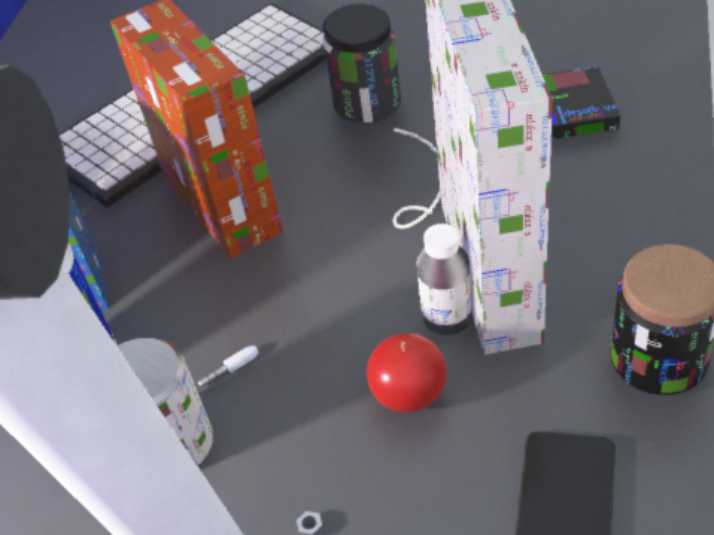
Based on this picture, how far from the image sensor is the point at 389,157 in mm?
1152

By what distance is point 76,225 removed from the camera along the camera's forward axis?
99.9cm

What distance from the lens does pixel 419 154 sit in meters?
1.150

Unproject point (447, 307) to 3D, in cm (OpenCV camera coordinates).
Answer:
(8.3, 3.7, 94.5)

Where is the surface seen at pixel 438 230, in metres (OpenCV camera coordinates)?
(0.072, -0.033, 0.916)

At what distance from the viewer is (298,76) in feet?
4.136

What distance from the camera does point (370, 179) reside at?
1.131 metres

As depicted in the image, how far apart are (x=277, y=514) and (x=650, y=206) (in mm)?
496

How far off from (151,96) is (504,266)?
39.0 cm

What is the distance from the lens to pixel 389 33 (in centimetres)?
113.5

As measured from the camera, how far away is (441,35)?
84.9 cm

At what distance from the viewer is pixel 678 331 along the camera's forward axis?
2.722 ft

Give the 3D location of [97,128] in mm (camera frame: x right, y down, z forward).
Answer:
(-289, -155, 1216)

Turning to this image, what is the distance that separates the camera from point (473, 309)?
3.201 ft
